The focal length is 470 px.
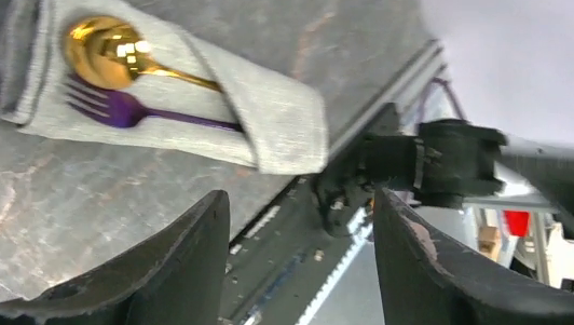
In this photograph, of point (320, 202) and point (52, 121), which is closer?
point (52, 121)

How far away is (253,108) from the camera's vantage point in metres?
0.372

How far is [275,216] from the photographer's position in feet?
1.418

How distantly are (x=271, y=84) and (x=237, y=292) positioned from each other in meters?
0.175

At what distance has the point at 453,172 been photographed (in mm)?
440

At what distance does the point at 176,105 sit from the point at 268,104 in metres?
0.089

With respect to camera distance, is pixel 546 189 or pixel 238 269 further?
pixel 238 269

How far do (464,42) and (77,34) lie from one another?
613mm

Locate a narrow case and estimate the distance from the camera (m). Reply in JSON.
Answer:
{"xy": [273, 110], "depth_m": 0.392}

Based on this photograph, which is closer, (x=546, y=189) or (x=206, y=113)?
(x=546, y=189)

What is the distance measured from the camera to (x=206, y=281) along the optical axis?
11.2 cm

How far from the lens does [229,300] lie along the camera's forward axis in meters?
0.389

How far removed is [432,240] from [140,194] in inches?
10.28

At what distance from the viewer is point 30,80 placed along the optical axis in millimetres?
242

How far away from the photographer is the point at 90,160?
0.295 meters

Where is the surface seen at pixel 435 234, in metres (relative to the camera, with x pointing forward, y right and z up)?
(0.101, 0.032, -0.016)

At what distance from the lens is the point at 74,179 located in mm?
288

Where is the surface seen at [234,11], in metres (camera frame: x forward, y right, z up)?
(0.388, -0.044, 0.127)
